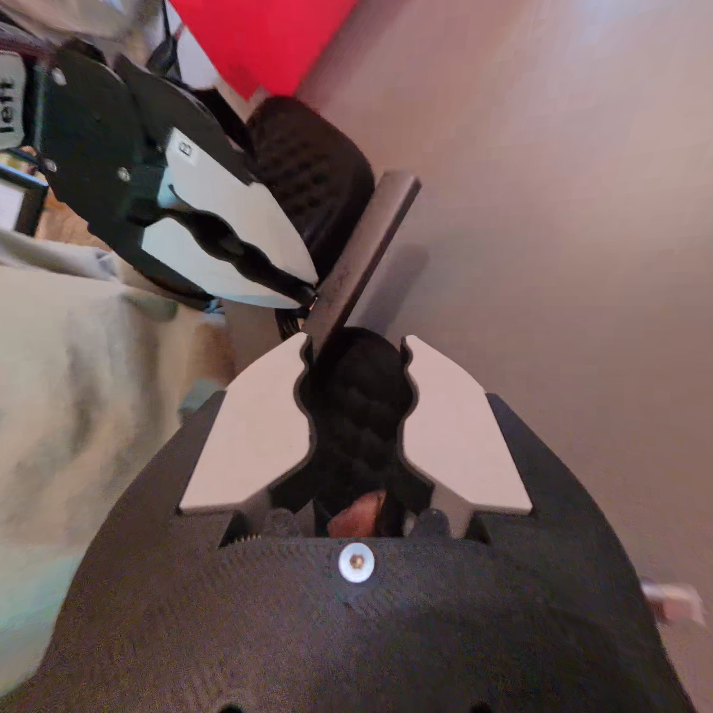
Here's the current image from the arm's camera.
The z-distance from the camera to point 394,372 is 0.15 m.
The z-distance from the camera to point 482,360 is 0.14 m.
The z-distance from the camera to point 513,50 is 0.16 m.
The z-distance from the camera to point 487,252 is 0.15 m.
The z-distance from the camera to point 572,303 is 0.12 m.
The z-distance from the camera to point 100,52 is 0.14 m.
